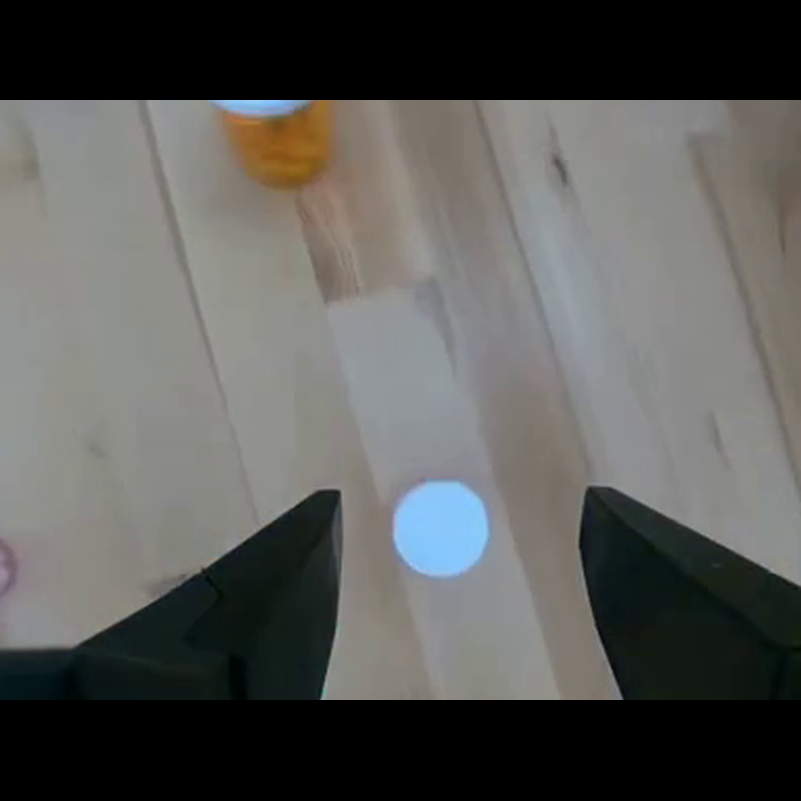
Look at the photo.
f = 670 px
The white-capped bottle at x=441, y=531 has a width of 2.7 cm.
